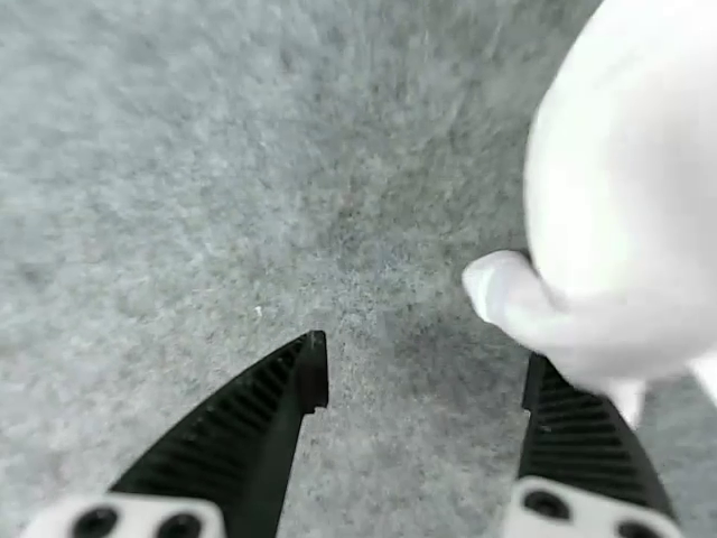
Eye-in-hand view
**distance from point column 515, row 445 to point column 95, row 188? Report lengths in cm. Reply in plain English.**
In the real scene, point column 515, row 445 and point column 95, row 188 are separated by 15.0 cm, point to point.

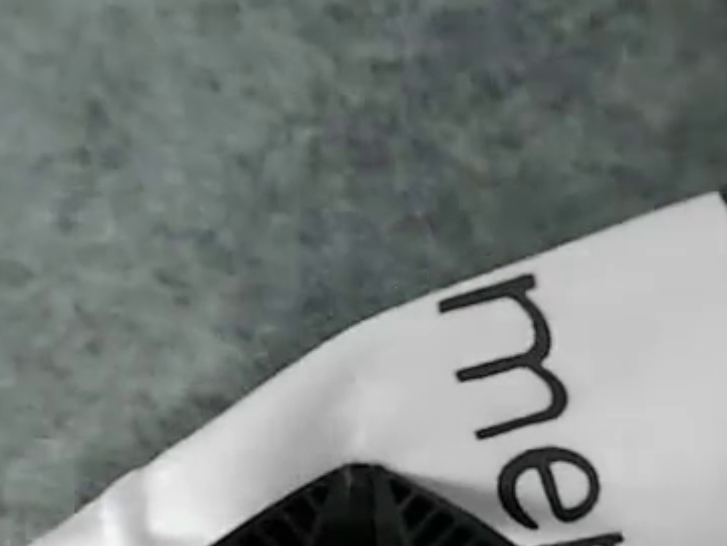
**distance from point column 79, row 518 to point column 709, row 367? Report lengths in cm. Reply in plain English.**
In the real scene, point column 79, row 518 and point column 709, row 367 are separated by 8.1 cm, point to point.

